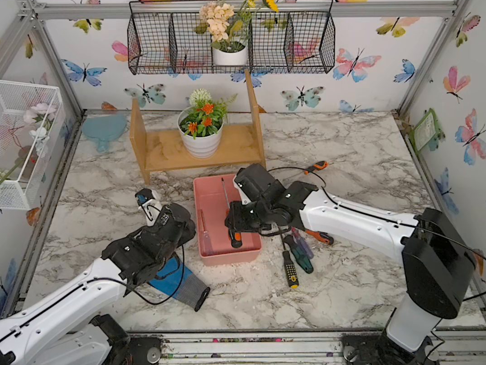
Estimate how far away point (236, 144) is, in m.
1.047
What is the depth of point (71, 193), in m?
1.023
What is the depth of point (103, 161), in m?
1.099
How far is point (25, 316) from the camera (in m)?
0.453
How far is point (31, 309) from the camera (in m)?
0.465
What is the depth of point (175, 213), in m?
0.629
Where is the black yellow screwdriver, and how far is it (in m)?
(292, 274), 0.847 m
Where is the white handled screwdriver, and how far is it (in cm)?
(206, 247), 90.6 cm
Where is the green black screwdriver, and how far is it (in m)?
(300, 257), 0.870 m
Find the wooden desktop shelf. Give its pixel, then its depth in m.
(241, 144), 1.049 m
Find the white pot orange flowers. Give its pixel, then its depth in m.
(200, 124), 0.901 m
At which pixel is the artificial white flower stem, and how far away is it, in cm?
(40, 113), 76.9 cm
